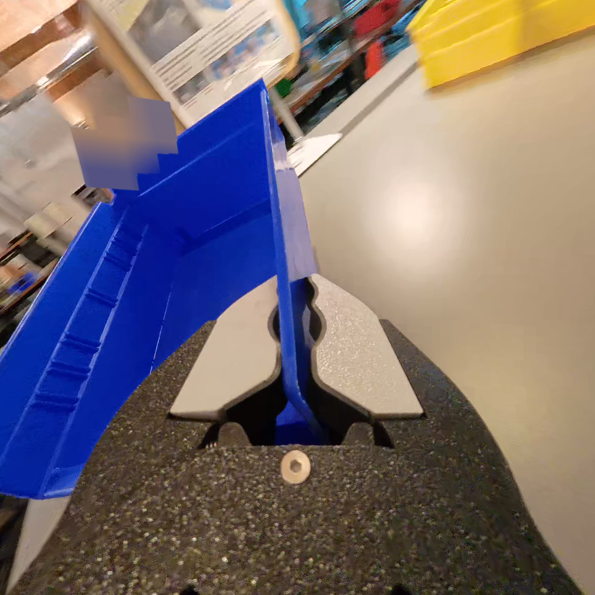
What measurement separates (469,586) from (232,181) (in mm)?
322

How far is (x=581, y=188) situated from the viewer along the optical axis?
0.689 ft

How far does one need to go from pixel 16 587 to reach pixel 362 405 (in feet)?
0.23

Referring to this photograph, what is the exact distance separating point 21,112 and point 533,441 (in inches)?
311.59

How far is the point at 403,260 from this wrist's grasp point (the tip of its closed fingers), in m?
0.16

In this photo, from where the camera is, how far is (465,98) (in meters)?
0.40

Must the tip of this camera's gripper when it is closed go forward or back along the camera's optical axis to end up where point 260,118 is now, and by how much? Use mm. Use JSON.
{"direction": "forward", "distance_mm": 99}

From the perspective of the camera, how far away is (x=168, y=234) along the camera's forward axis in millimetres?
323

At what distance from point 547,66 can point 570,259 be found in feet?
1.18

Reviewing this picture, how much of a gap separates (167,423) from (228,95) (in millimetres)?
643

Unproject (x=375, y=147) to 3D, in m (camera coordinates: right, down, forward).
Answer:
(0.137, -0.264, 0.441)

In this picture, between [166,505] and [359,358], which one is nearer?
[166,505]

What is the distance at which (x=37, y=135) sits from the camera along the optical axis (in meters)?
4.92

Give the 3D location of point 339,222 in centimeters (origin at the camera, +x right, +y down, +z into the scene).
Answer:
(5.9, -10.6, 35.4)

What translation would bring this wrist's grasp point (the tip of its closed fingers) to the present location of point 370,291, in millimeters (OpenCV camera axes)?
(74, 4, 108)

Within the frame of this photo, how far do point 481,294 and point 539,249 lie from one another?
58 millimetres

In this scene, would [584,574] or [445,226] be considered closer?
[584,574]

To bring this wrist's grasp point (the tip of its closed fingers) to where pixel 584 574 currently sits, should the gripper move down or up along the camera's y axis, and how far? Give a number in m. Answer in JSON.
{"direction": "down", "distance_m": 0.127}

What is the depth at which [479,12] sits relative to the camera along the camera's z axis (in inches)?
14.77

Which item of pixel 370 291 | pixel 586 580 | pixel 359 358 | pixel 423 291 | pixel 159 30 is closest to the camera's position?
pixel 359 358

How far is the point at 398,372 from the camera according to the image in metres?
0.07

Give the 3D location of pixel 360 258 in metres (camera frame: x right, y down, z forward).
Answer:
(0.073, -0.044, 0.288)

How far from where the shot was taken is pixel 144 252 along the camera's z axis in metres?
0.28

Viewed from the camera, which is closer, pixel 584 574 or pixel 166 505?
pixel 166 505

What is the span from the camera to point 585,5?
334 millimetres

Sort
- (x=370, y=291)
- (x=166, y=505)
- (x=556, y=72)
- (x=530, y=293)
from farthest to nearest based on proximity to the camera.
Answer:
(x=556, y=72), (x=370, y=291), (x=530, y=293), (x=166, y=505)

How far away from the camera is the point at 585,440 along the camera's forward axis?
0.416 ft
